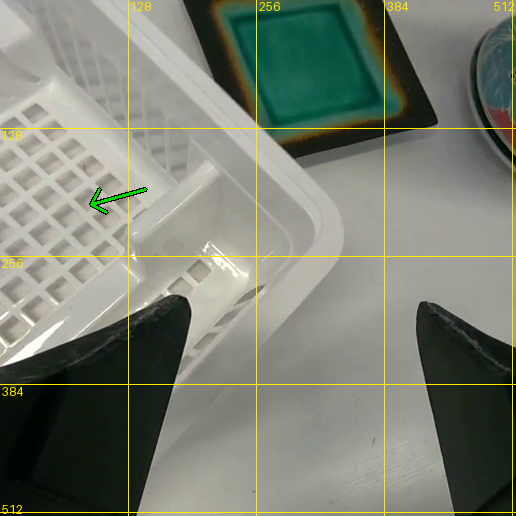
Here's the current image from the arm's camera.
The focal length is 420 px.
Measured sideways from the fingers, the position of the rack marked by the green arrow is 6.7 in left.
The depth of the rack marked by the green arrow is 12.8 in.
